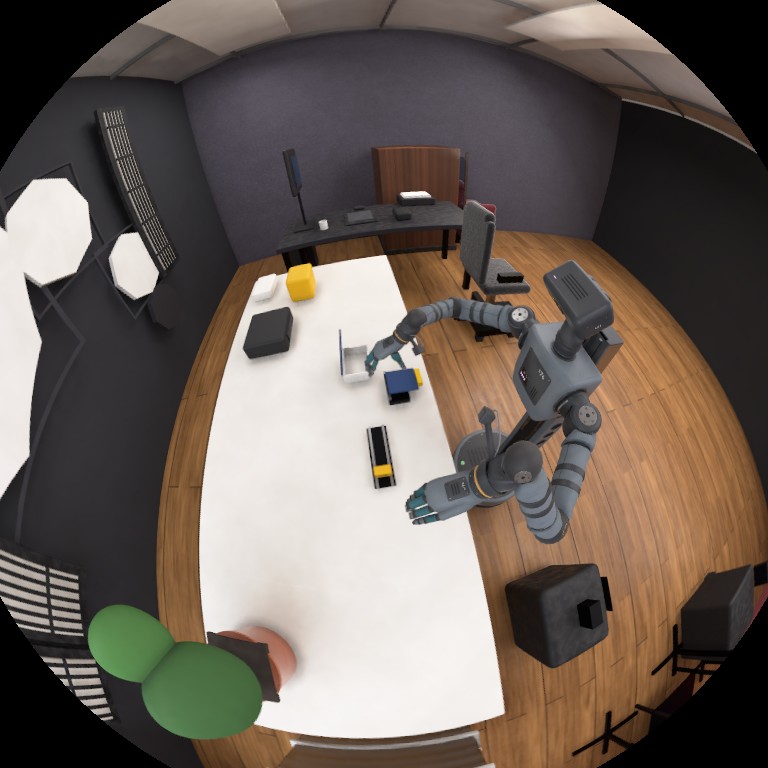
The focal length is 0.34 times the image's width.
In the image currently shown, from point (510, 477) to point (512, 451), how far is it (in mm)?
38

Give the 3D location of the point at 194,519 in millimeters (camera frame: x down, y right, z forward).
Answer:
(976, -1365, 1386)

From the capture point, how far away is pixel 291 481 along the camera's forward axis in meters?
0.820

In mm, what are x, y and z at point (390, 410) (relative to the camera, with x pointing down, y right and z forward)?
(97, 24, 961)

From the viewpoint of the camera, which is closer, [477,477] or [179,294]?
[477,477]

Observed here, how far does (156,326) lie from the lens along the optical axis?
5.683 feet

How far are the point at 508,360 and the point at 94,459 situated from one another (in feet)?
10.442

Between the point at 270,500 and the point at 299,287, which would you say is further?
the point at 299,287

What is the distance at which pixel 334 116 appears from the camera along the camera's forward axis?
2.061 m

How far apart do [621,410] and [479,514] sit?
1.606m

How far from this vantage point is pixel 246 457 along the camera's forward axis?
0.877 meters

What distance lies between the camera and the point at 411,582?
0.611 metres

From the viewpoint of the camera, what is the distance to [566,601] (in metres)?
0.649

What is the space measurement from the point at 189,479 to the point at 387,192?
345.4 cm

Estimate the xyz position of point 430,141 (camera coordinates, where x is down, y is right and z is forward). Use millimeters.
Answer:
(-3286, 630, 2479)

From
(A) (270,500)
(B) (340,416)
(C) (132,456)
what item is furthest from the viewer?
(C) (132,456)

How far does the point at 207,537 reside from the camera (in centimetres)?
68.8

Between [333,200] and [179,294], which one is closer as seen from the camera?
[179,294]

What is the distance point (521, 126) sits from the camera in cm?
216.4

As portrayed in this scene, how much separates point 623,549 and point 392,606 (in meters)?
1.742

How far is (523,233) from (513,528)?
4.567m

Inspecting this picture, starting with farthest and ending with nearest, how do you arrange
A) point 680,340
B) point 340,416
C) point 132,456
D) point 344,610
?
point 680,340
point 132,456
point 340,416
point 344,610

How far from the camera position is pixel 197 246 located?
2.351 metres
